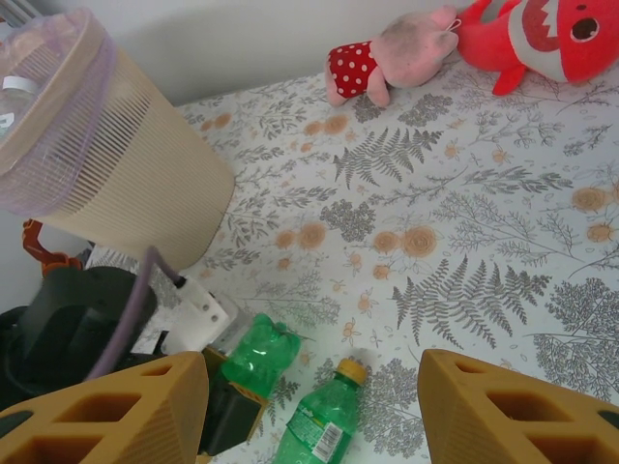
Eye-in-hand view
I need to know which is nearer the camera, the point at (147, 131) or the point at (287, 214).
point at (147, 131)
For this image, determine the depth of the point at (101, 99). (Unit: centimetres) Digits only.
42.1
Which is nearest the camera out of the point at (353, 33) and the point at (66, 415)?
point at (66, 415)
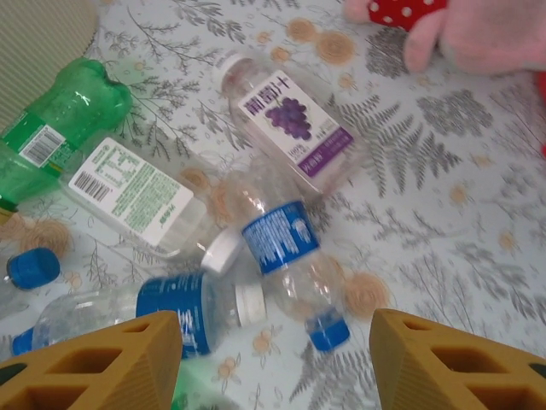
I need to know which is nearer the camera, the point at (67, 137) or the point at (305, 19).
point at (67, 137)
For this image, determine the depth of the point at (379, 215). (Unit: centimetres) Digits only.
31.0
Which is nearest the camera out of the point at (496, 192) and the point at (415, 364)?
point at (415, 364)
